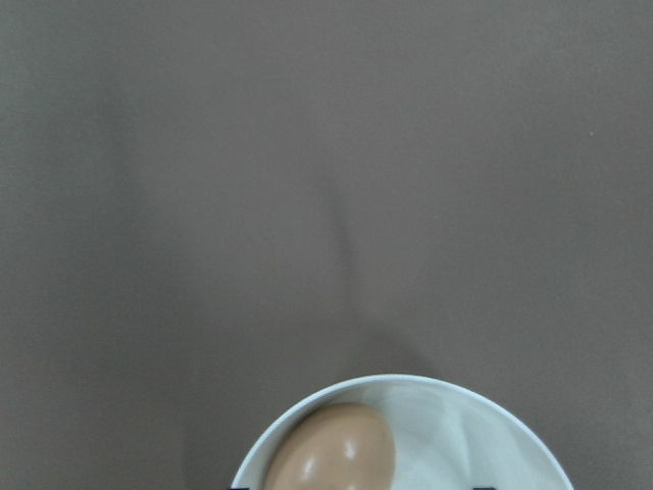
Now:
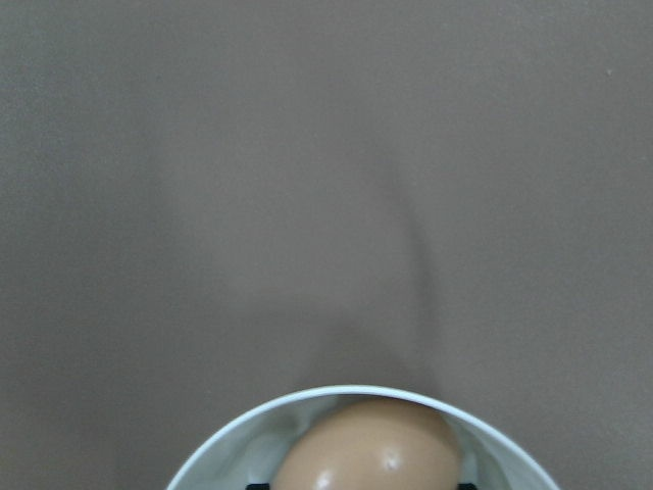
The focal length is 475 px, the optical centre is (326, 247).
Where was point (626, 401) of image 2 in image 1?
[606, 397]
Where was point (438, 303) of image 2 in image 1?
[455, 316]
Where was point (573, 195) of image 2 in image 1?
[563, 231]
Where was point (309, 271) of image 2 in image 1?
[351, 288]
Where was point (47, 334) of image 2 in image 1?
[132, 337]
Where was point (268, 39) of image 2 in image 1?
[321, 101]
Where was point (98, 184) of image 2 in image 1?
[178, 214]
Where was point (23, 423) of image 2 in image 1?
[109, 411]
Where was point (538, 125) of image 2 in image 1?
[535, 175]
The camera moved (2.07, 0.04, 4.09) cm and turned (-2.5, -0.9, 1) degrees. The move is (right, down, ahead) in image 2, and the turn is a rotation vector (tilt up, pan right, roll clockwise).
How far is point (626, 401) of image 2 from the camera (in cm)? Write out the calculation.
In image 1: (606, 397)
Lens distortion: small
Without the rotation = (606, 397) rotated by (2.5, 0.9, -1) degrees = (615, 371)
Disparity in y = 371 − 401 = -30 px
Pixels from centre = 371 − 247 = 124 px
Depth = (focal length × move down − pixels from centre × move ahead) / disparity = (475 × 0.04 − 124 × 4.09) / (-30) = (19 − 507.16) / (-30) = -488.16 / (-30) = 16.3 cm
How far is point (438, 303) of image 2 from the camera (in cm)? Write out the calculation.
In image 1: (455, 316)
Lens distortion: small
Without the rotation = (455, 316) rotated by (2.5, 0.9, -1) degrees = (463, 293)
Disparity in x = 463 − 438 = 25 px
Pixels from centre = 463 − 326 = 137 px
Depth = (focal length × move right − pixels from centre × move ahead) / disparity = (475 × 2.07 − 137 × 4.09) / 25 = (983.25 − 560.33) / 25 = 422.92 / 25 = 16.9 cm
